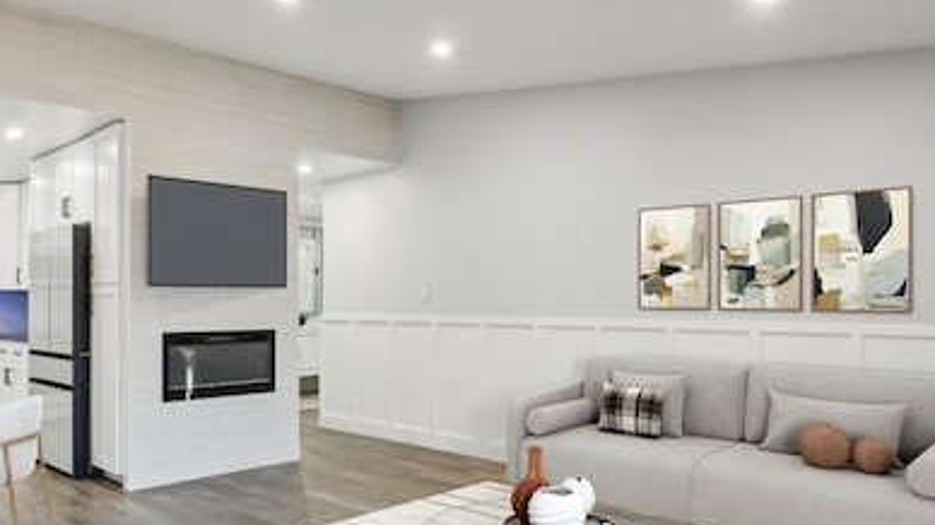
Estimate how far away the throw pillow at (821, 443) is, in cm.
356.2
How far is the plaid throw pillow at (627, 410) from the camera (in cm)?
428.1
